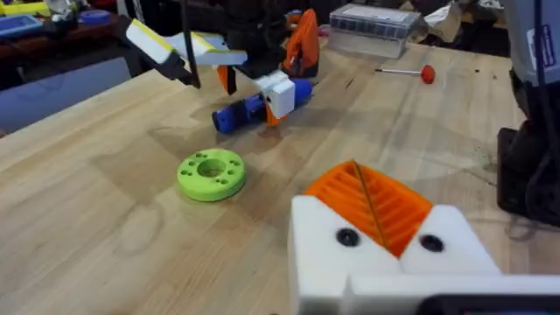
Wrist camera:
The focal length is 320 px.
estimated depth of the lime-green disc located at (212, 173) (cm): 43.7
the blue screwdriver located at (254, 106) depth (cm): 52.6
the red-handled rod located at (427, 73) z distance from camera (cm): 67.3
